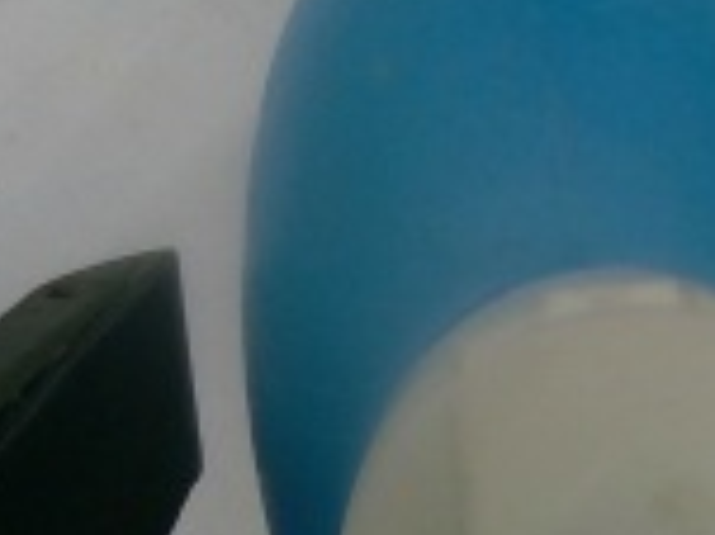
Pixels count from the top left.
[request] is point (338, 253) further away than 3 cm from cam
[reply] Yes.
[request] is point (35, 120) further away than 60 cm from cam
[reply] No.
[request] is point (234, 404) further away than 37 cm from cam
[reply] No.
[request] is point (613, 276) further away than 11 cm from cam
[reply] No.
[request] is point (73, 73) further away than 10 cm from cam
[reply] Yes.
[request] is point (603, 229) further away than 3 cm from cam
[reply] Yes.
